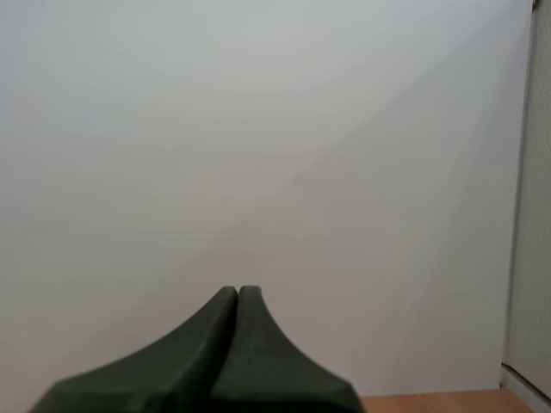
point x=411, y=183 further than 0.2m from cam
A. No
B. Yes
B
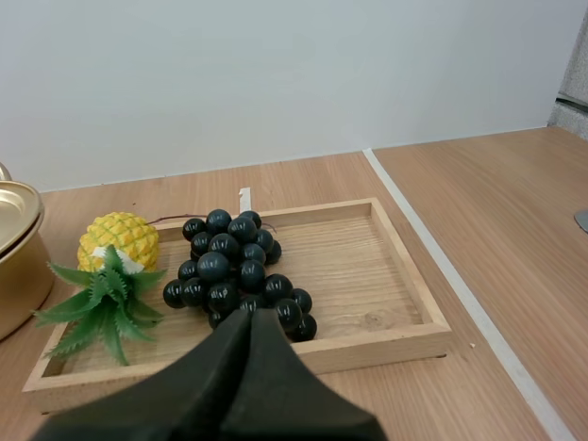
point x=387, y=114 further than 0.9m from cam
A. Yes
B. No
B
